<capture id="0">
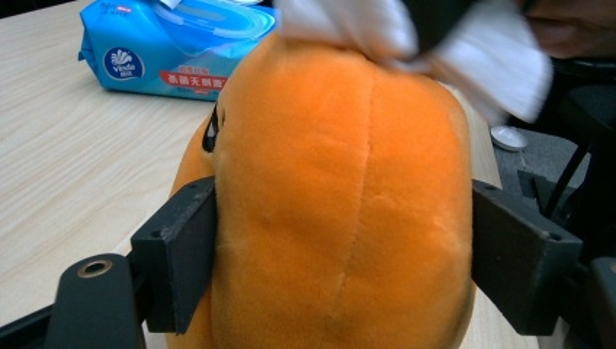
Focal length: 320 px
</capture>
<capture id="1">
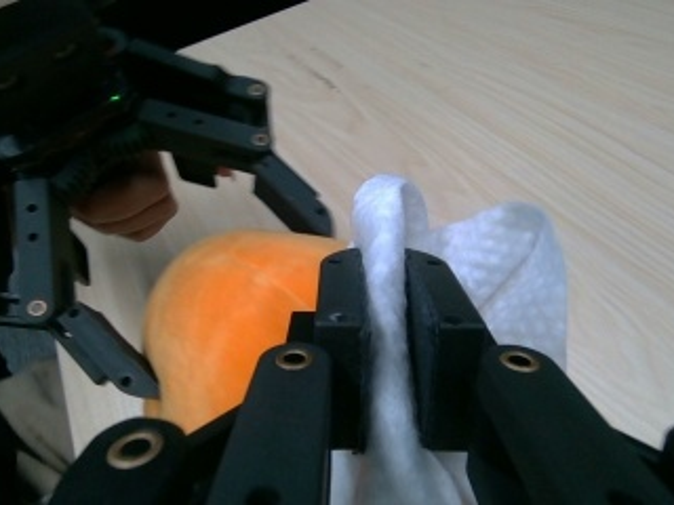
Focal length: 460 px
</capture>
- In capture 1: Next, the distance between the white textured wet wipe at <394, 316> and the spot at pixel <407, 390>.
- 1.4 cm
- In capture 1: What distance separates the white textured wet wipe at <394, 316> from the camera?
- 8.9 cm
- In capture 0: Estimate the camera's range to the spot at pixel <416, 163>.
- 6.7 cm
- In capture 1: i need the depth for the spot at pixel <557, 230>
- 26.2 cm
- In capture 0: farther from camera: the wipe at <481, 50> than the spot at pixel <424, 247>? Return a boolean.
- true
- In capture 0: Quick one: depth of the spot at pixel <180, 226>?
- 6.7 cm
